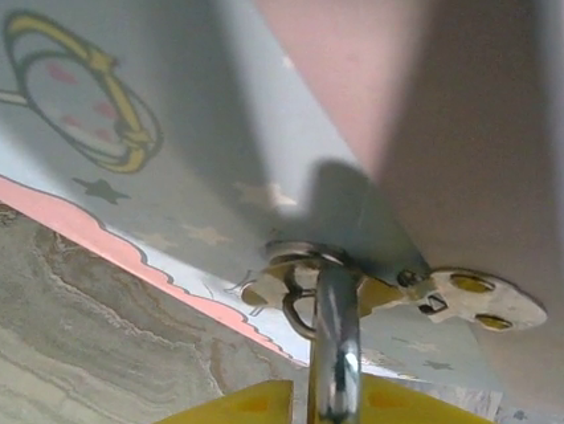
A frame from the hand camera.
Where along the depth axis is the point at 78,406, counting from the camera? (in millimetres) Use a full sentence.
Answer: The depth of the point at 78,406 is 136 millimetres.
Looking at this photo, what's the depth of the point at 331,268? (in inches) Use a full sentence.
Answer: The point at 331,268 is at a depth of 2.6 inches.
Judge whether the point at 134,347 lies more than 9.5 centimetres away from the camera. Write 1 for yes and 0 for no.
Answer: 1
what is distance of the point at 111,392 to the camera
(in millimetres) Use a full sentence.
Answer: From where the picture was taken, the point at 111,392 is about 143 millimetres away.
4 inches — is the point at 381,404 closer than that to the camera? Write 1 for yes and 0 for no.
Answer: 1
